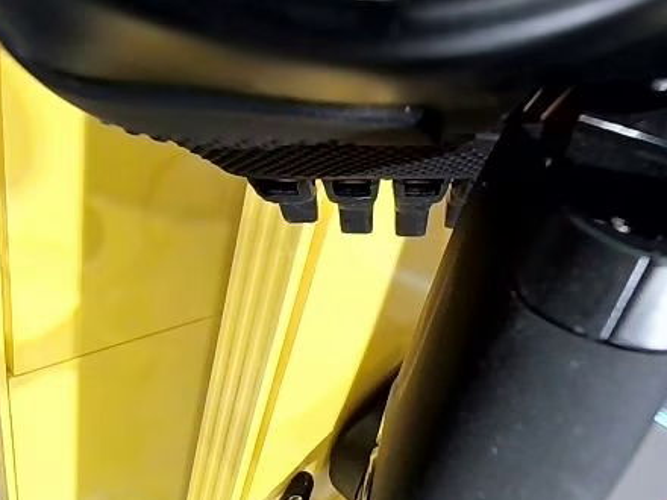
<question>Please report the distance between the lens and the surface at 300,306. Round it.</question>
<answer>0.30 m from the camera.</answer>
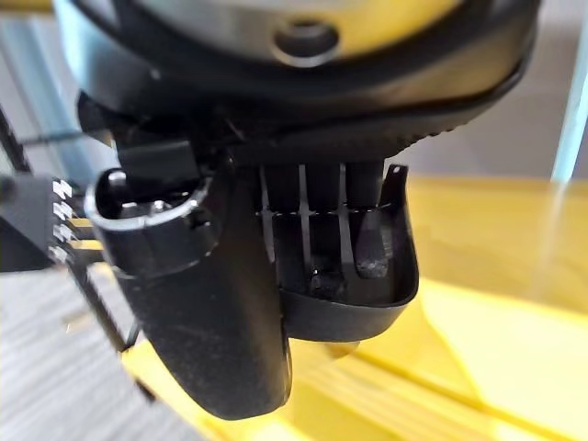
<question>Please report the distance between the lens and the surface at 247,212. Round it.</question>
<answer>0.06 m from the camera.</answer>
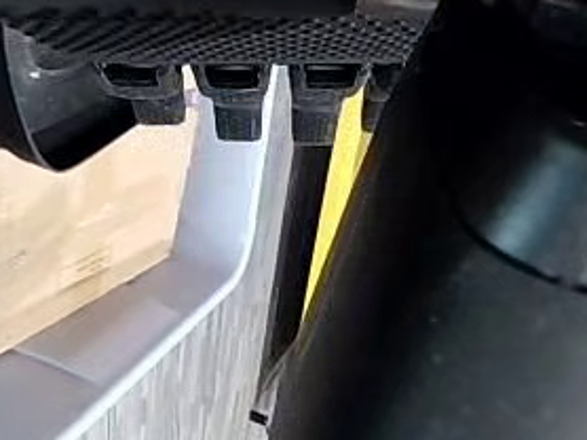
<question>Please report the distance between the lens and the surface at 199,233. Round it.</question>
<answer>0.76 m from the camera.</answer>
